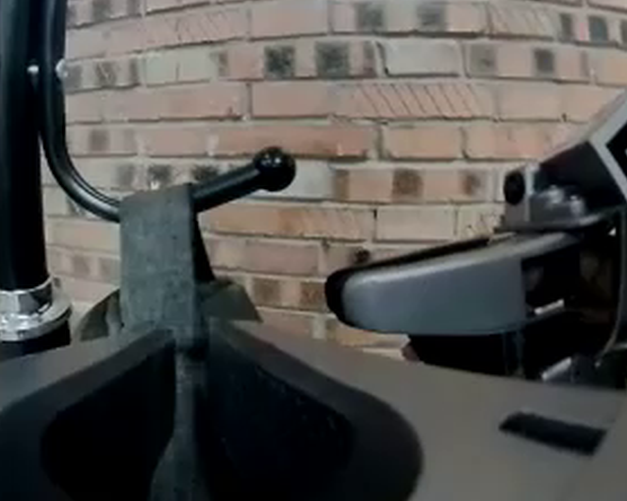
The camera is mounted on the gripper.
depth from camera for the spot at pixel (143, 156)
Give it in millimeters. 479
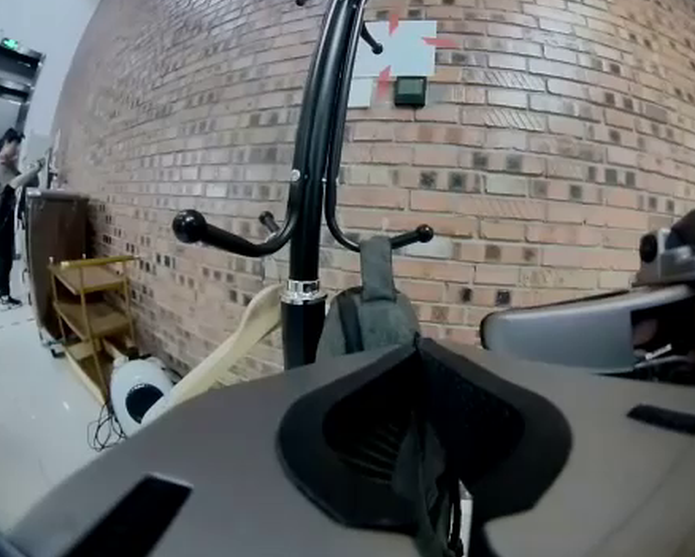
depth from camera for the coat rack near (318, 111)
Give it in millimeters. 215
